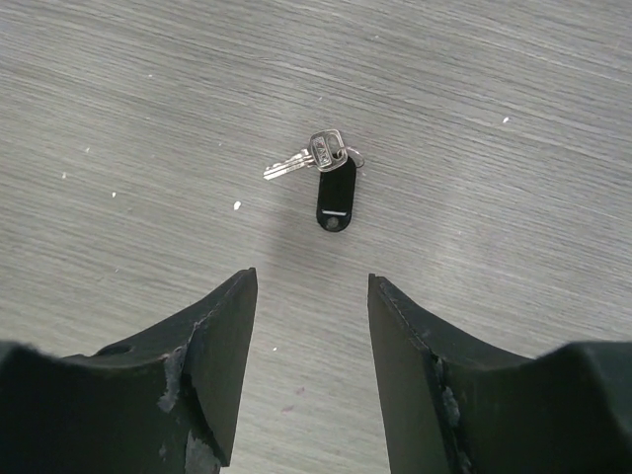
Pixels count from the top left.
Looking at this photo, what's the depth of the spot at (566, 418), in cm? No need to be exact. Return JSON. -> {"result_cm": 4}
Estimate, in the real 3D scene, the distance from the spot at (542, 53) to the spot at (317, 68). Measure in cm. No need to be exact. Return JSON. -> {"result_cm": 14}
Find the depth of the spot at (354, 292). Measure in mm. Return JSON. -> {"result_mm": 248}
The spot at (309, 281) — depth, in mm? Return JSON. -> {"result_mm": 248}
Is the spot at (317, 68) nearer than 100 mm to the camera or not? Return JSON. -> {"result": false}
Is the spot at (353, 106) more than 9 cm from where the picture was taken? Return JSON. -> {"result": true}
